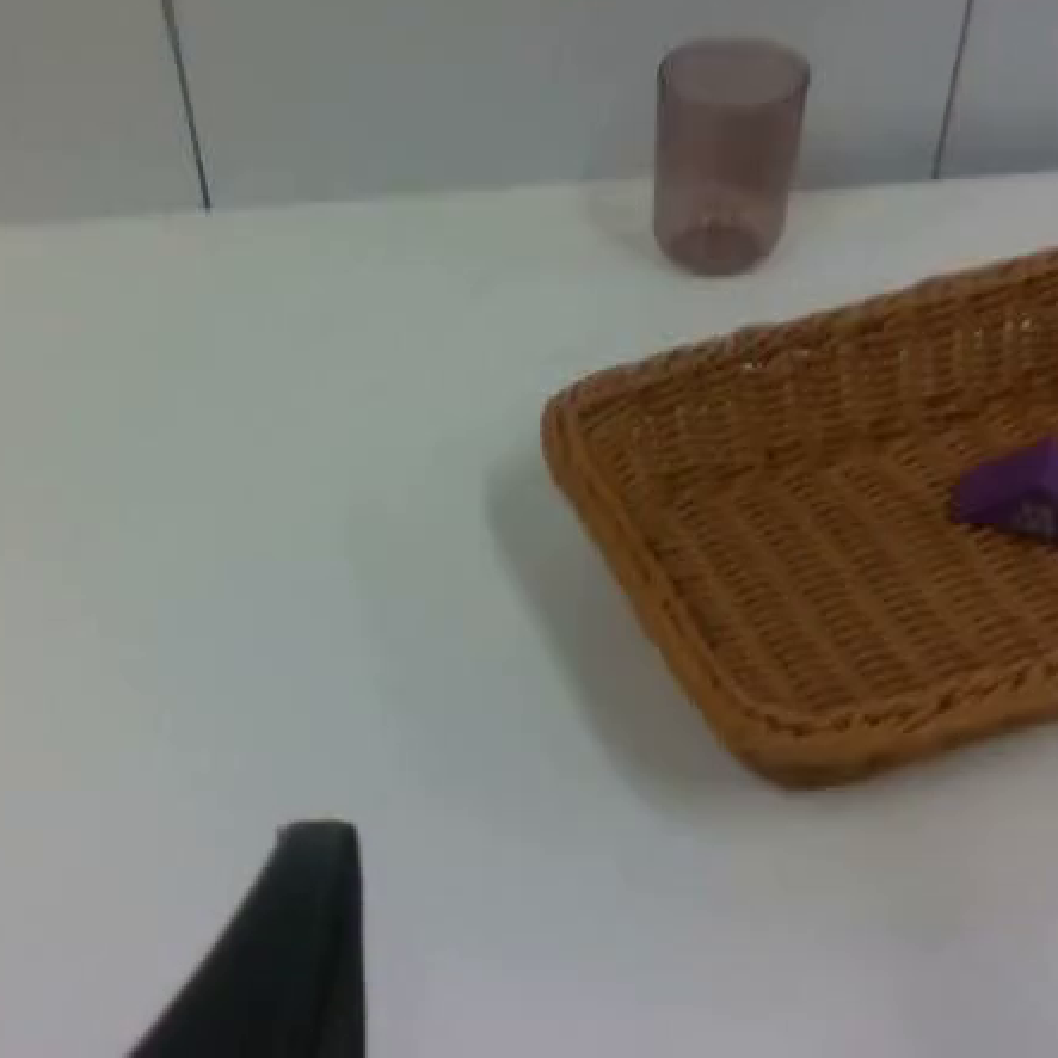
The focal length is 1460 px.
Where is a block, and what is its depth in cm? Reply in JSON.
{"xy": [1037, 495], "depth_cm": 56.9}
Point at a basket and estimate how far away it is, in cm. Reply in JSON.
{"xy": [746, 605], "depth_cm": 56.8}
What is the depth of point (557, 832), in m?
0.50
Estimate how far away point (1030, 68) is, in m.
0.80
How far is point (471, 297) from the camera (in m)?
0.75
